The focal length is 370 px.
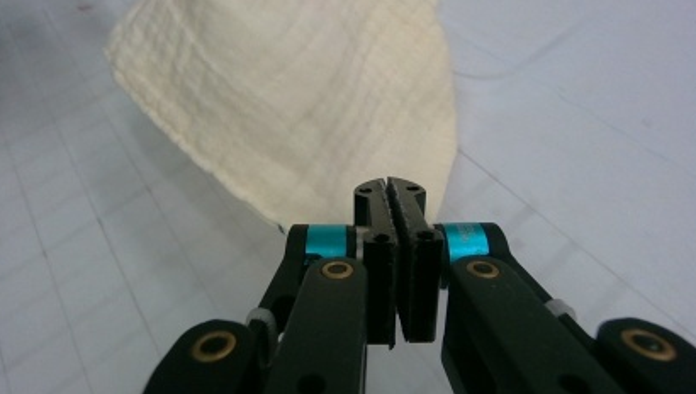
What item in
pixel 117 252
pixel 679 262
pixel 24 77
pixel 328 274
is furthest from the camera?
pixel 24 77

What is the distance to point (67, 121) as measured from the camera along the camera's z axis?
0.196 metres

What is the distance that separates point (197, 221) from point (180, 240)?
1.0 cm

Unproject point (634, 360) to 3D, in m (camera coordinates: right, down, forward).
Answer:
(0.039, 0.022, 0.050)

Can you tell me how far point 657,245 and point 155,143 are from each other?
0.218 meters

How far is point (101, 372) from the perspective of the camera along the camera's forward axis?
5.06 inches

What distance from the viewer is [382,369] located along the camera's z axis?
0.121 metres

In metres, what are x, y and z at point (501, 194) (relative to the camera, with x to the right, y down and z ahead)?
(0.063, -0.001, 0.150)

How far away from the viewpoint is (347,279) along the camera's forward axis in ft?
0.219

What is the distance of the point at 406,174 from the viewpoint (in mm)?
152

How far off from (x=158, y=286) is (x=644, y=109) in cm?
22.2

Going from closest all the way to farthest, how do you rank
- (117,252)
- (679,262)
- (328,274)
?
1. (328,274)
2. (679,262)
3. (117,252)

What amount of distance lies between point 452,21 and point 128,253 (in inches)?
8.00

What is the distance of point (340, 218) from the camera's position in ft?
0.459

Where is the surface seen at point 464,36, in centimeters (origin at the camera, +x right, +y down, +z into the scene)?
(6.4, -8.8, 20.2)

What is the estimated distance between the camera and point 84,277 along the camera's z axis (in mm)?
148

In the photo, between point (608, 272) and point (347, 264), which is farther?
point (608, 272)

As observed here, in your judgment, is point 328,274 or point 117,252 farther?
point 117,252

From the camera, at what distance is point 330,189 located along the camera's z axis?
14.5 centimetres

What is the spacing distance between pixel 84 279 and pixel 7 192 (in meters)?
0.071

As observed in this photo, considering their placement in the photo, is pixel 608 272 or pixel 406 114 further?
pixel 406 114

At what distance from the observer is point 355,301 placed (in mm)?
61

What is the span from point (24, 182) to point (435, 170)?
0.637 ft
